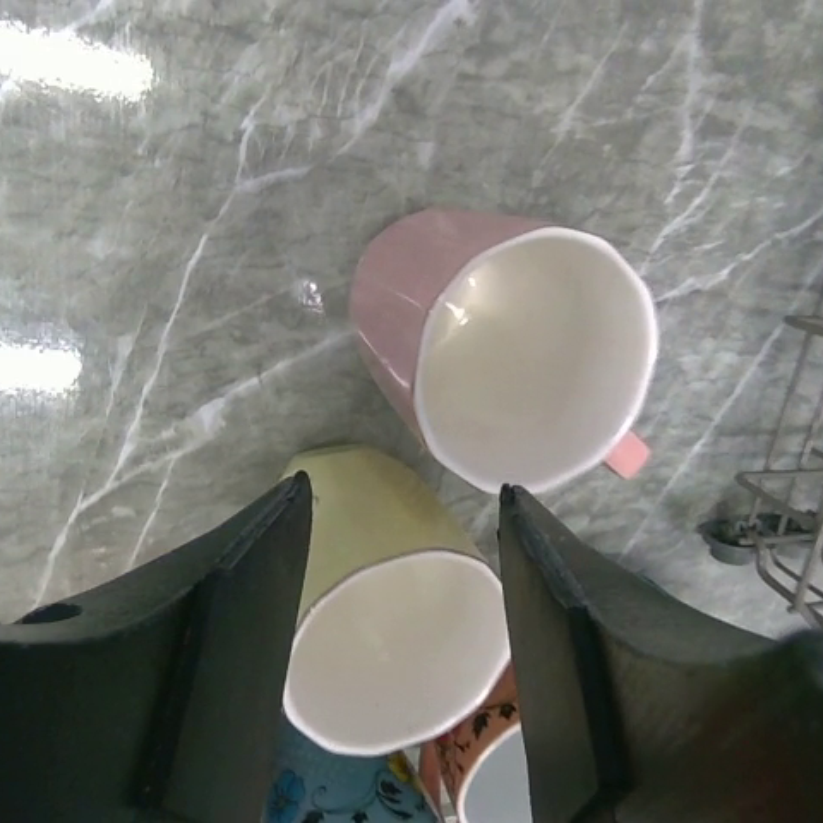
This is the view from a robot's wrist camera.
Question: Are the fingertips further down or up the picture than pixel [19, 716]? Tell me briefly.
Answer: In the picture, the fingertips appear further up.

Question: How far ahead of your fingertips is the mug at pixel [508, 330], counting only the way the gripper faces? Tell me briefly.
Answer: 13.2 cm forward.

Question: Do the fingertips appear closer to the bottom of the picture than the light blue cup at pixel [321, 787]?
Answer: No.

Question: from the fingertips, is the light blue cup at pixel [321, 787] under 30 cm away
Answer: yes

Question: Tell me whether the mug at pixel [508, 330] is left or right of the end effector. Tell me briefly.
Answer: Looks like right.

